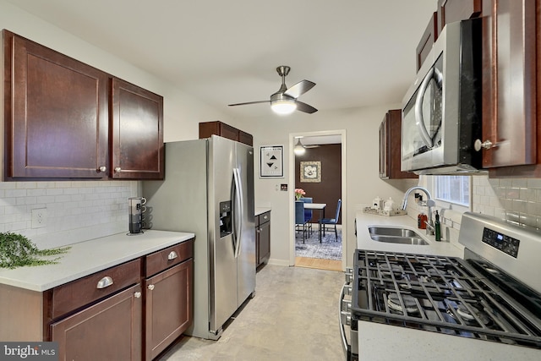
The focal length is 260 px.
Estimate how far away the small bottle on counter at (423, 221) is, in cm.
242.0
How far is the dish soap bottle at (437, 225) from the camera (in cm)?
196.0
